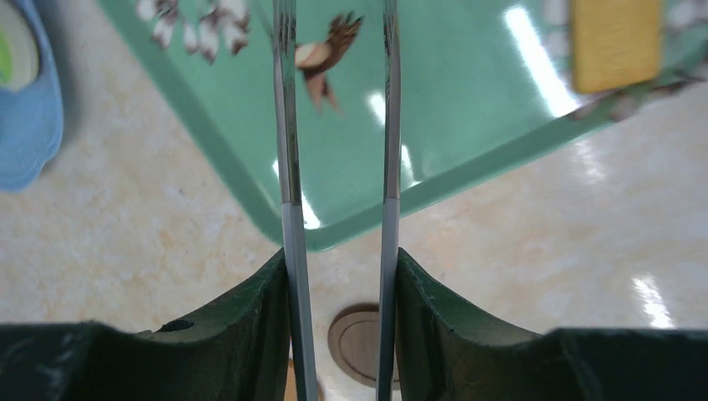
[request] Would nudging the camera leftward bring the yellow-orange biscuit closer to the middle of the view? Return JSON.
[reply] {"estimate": "no"}
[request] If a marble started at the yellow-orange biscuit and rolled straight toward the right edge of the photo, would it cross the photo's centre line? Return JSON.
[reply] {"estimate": "no"}
